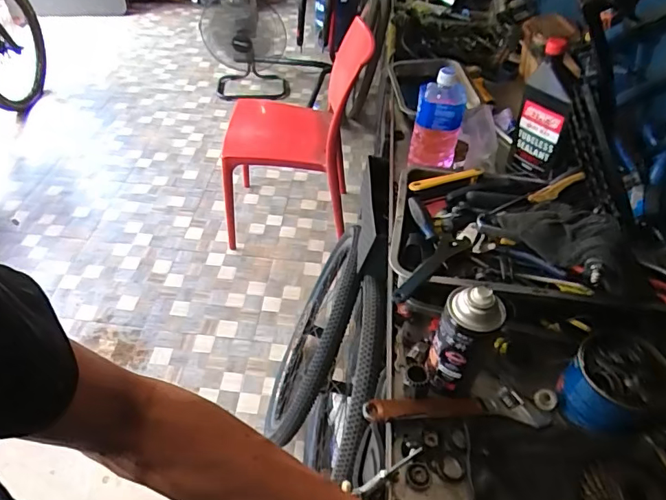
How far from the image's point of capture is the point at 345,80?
7.533 feet

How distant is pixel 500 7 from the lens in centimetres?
147.3

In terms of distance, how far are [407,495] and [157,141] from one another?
2.432 m

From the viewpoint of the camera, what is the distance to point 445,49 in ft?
4.554

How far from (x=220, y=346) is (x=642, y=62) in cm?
143.1

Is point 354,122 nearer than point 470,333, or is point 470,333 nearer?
point 470,333

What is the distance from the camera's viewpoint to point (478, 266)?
2.356 feet

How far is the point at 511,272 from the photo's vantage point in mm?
705

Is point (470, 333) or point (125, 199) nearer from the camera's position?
point (470, 333)

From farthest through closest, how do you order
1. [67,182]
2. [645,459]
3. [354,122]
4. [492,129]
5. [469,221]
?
[354,122]
[67,182]
[492,129]
[469,221]
[645,459]

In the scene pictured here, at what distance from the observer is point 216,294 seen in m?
1.854

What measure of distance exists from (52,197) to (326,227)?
49.18 inches

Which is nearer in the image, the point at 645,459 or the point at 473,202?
the point at 645,459

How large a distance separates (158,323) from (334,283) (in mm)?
694

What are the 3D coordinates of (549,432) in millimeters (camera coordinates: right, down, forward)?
(264, 223, 615)

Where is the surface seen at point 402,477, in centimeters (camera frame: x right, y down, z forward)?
(8.0, 26.5, 57.4)

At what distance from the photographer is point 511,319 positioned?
2.189ft

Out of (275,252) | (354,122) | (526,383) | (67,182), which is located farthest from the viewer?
(354,122)

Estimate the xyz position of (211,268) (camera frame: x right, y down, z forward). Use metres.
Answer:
(-0.499, 0.075, 1.954)

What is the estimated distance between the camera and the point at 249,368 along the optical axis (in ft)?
5.409

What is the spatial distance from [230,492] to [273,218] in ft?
5.935

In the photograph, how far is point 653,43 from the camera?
723 mm

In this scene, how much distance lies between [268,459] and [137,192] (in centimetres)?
208.7
